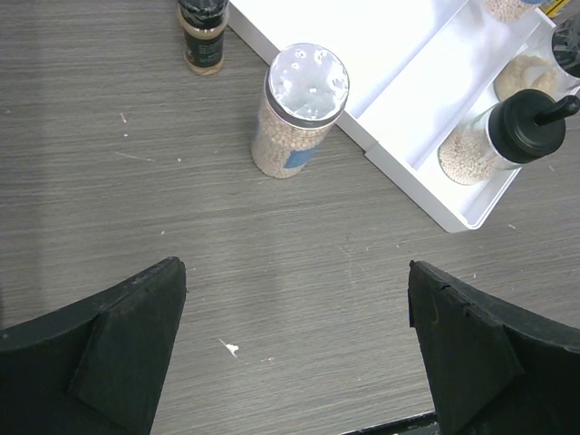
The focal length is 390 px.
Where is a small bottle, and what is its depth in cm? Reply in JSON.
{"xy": [517, 133], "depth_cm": 33.2}
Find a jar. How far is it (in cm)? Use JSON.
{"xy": [306, 83], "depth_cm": 26.0}
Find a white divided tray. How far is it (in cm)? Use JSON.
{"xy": [423, 58], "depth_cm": 45.2}
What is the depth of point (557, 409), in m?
0.063
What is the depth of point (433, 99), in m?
0.447
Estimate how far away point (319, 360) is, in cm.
38.3
